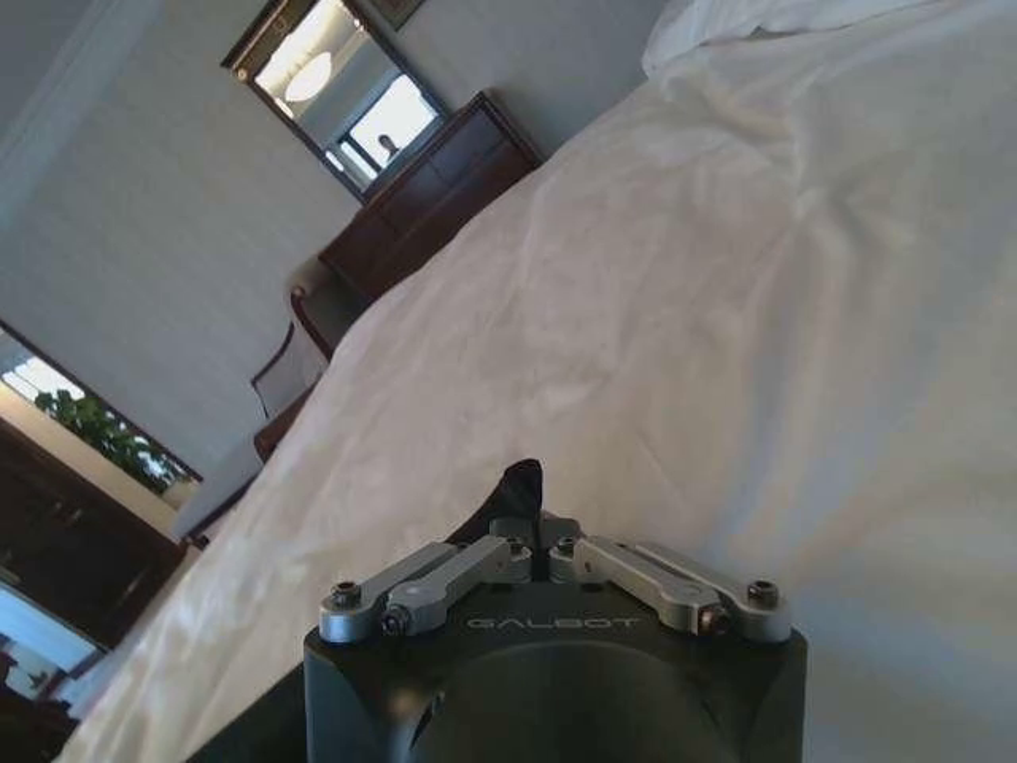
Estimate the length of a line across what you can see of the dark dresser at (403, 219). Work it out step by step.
True span: about 115.1 cm
Edge pixels: (339, 275), (512, 126)
Apparent span = sqrt((512 - 339)^2 + (275 - 126)^2) = 228 px
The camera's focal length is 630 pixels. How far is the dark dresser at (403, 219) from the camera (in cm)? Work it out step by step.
Depth = focal length * true span / apparent span = 630 * 115.1 / 228 = 318.0 cm
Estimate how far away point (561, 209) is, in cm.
80.7
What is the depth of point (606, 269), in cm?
54.9
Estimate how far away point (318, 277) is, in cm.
314.2
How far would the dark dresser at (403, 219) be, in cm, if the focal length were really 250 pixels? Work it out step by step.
Depth = focal length * true span / apparent span = 250 * 115.1 / 228 = 126.2 cm
